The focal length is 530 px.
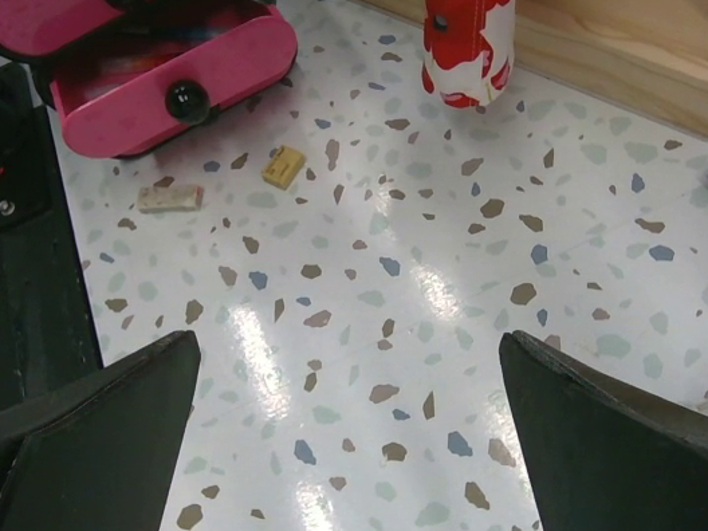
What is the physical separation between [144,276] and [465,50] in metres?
0.298

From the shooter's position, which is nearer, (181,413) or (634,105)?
(181,413)

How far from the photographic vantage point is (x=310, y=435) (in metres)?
0.356

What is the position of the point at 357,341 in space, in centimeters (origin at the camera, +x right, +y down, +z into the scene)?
(0.2, 5.4, 37.7)

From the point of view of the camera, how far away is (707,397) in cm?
32.3

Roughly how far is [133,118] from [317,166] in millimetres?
146

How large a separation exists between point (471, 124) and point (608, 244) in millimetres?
144

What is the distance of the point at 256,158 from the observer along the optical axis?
0.456 meters

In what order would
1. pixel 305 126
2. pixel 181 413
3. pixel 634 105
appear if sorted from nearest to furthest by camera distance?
1. pixel 181 413
2. pixel 634 105
3. pixel 305 126

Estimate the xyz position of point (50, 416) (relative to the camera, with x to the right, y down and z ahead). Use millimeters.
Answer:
(-50, 25, 84)

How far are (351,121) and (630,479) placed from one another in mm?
408

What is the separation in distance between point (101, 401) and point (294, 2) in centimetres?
51.6

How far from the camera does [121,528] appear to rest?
100mm

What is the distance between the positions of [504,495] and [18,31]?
1.407 ft

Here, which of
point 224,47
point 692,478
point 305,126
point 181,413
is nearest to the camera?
point 692,478

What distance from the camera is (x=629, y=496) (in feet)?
0.262

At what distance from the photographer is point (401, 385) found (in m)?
0.359

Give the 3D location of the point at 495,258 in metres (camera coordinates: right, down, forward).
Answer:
(0.102, -0.005, 0.383)

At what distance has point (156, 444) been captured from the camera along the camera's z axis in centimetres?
11.7

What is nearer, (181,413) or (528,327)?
(181,413)

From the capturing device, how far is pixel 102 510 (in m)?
0.092

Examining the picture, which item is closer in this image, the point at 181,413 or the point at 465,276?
the point at 181,413

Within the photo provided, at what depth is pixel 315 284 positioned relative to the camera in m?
0.400
